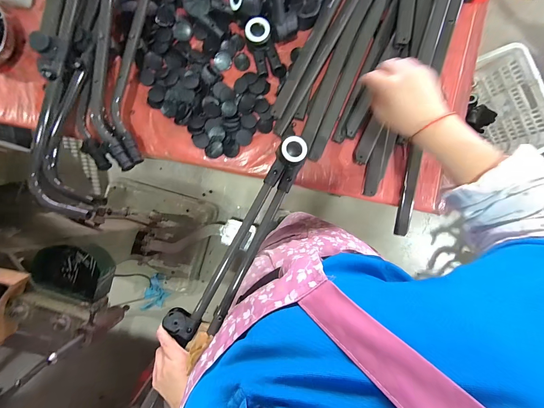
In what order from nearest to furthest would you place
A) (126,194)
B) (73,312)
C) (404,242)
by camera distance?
(73,312) < (126,194) < (404,242)

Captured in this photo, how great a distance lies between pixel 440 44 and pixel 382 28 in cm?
11.9

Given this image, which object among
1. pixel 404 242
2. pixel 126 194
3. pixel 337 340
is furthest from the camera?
pixel 404 242

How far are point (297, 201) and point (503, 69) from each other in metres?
1.076

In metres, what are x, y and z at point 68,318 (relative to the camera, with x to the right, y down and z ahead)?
(-0.373, 0.209, 0.478)

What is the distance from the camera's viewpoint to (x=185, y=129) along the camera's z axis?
0.556 meters

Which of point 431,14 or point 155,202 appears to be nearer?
point 431,14

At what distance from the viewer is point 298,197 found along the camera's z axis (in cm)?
140.1

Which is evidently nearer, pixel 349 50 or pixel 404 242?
pixel 349 50

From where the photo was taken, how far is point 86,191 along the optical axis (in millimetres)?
1358

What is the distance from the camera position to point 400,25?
0.524 meters

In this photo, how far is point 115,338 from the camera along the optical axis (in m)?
1.387

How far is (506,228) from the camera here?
0.294 meters

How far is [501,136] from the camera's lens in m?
1.278

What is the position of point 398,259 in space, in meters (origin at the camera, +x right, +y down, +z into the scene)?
(0.616, 0.272, 1.276)

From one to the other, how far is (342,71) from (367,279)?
43.1 centimetres

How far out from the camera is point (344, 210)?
1.364 meters

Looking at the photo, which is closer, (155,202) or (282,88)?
(282,88)

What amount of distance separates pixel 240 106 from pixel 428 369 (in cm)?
53.2

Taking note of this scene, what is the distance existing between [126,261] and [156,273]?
17.5 cm

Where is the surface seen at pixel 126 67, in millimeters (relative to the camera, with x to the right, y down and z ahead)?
(-290, -271, 519)

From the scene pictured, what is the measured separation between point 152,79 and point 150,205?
0.819m

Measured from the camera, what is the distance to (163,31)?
0.557m
